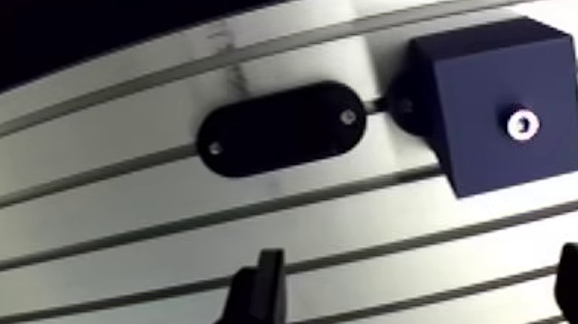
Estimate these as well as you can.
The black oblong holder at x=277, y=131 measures four centimetres across.
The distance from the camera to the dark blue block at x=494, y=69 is twenty-six centimetres.
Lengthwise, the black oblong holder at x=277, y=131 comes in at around ten centimetres.
